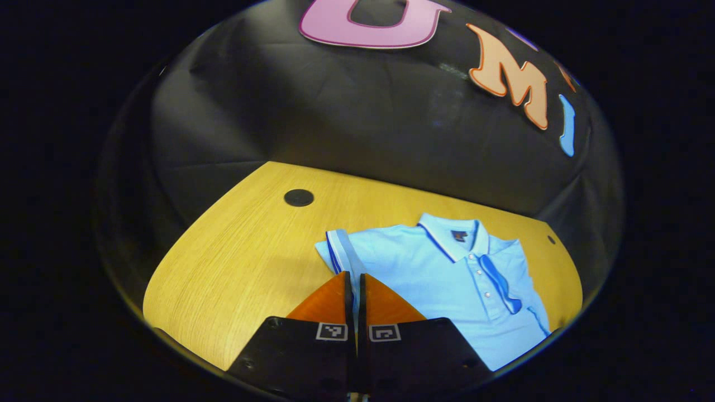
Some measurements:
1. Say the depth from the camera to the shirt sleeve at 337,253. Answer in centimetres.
Depth: 17.0 centimeters.
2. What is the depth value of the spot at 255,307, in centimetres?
The spot at 255,307 sits about 12.2 centimeters away.
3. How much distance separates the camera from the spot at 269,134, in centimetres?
Its depth is about 33.4 centimeters.
